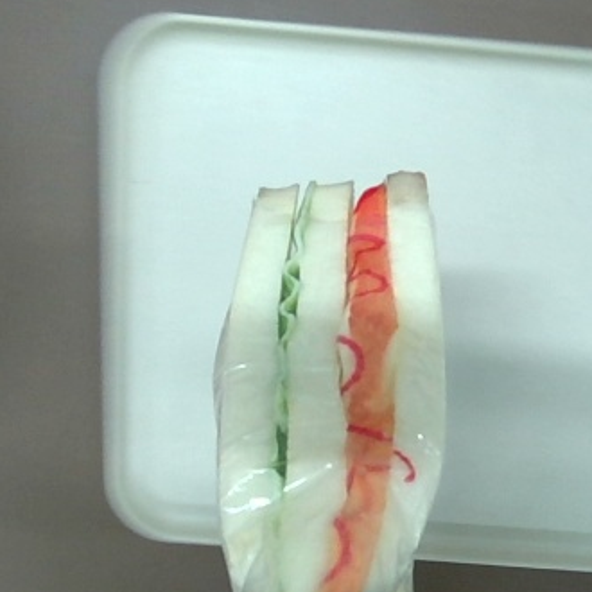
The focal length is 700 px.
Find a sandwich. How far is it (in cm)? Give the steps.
Pixel: (330, 417)
Endpoints: (217, 487), (437, 478)
Span in the image = sqrt((437 - 217)**2 + (487 - 478)**2) = 220 px
Real span ~ 4.3 cm
Depth = focal length * real span / span in the image = 700 * 4.3 / 220 = 13.7 cm
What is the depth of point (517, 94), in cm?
33.5
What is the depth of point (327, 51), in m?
0.331
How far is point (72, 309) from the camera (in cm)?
36.2
